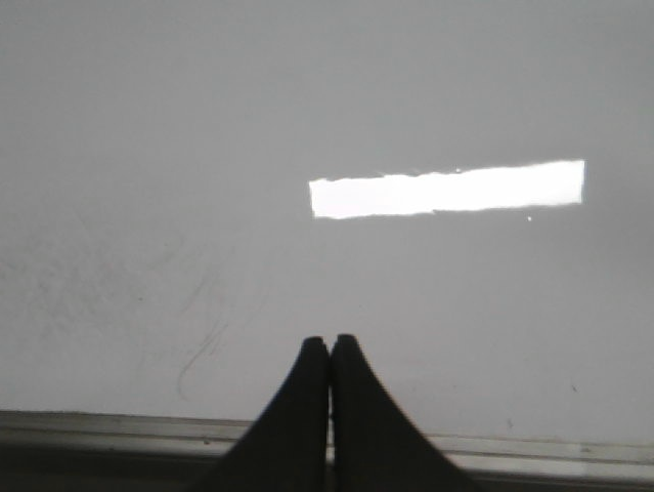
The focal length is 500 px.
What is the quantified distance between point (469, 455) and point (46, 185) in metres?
0.331

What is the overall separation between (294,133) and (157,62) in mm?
135

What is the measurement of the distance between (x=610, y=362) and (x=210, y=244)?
0.782 ft

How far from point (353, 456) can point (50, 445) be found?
0.937ft

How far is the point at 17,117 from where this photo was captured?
39.5cm

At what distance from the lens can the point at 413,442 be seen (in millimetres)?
74

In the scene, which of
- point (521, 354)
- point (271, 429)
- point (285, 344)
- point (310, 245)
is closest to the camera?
point (271, 429)

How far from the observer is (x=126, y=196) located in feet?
1.152

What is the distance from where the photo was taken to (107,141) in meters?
0.371

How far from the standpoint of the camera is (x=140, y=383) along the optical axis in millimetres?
300

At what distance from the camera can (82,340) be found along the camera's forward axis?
317 mm

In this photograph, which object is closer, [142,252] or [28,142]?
[142,252]

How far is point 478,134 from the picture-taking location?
319 mm

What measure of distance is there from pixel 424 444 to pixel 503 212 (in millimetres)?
246

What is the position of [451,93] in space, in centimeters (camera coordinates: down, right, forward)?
(-10.1, 8.3, 33.3)

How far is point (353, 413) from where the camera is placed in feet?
0.271

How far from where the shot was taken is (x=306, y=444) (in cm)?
7.4

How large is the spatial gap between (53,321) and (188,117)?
0.165 metres

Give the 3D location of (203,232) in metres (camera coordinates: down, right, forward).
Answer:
(-0.009, -0.081, 0.330)

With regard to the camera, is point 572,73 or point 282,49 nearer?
point 572,73

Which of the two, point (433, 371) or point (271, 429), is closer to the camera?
point (271, 429)

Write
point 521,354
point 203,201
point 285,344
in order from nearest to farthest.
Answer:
point 521,354, point 285,344, point 203,201

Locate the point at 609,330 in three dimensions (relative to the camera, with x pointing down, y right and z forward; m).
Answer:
(0.044, 0.148, 0.264)
